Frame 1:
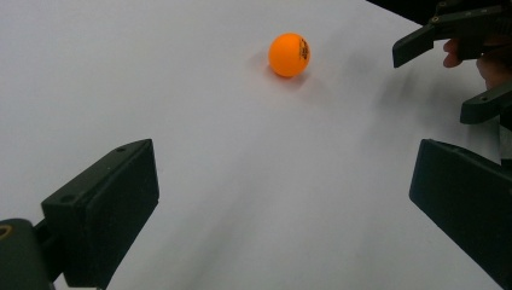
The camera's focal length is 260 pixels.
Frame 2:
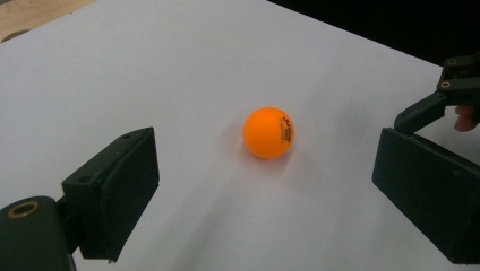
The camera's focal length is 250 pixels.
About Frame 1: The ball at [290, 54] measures 38 mm across.
